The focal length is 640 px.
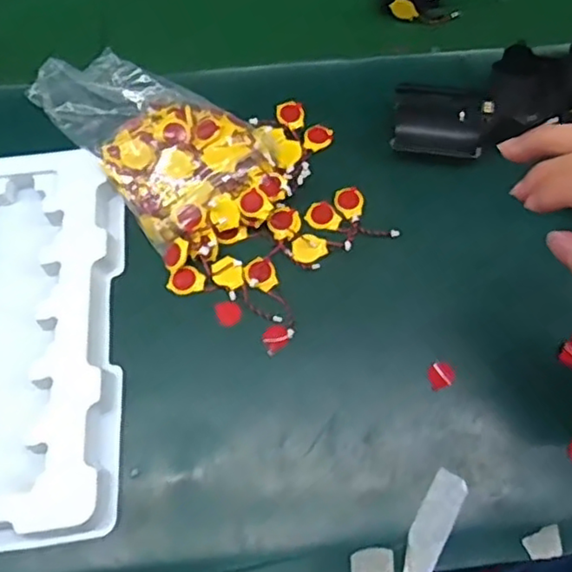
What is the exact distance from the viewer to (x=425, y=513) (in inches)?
14.93

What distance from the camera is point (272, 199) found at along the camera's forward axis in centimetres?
43.6

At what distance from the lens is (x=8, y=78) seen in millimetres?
498

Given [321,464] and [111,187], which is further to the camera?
[111,187]

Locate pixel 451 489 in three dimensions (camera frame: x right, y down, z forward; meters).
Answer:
(0.099, 0.119, 0.381)

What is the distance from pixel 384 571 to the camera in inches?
14.58

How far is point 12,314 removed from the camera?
0.454 metres

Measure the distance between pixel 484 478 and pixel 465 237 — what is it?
15.3 centimetres

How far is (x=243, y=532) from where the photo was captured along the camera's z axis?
1.278ft

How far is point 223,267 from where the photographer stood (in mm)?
437

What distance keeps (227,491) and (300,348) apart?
0.093 meters

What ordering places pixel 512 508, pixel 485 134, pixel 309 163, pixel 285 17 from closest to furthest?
pixel 512 508 → pixel 485 134 → pixel 309 163 → pixel 285 17

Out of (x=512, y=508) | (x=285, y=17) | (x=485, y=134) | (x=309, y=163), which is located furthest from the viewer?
(x=285, y=17)

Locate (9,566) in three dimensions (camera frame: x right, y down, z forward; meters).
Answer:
(-0.147, 0.150, 0.387)

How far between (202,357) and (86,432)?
0.256ft

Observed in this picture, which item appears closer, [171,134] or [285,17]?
[171,134]

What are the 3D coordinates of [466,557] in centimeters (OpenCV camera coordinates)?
(10.3, 15.2, 36.8)

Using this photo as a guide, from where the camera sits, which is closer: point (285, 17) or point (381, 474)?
point (381, 474)

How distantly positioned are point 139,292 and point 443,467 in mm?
224

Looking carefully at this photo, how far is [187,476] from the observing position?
0.404m

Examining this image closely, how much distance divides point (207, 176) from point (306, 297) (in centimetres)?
10.5

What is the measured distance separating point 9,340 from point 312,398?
203 mm

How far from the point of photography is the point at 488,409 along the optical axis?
392 millimetres
